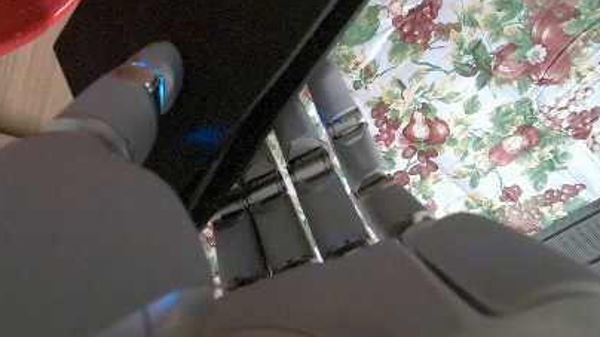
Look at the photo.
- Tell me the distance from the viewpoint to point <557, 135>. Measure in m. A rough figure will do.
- Around 0.75 meters.
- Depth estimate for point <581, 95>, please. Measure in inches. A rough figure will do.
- Around 28 inches.
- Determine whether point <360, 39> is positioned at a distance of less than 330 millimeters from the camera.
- Nope.
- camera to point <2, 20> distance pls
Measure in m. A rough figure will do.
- Around 0.18 meters.
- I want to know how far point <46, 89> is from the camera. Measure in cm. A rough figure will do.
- Around 33 centimeters.
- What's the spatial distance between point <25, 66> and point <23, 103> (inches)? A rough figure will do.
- Around 2 inches.
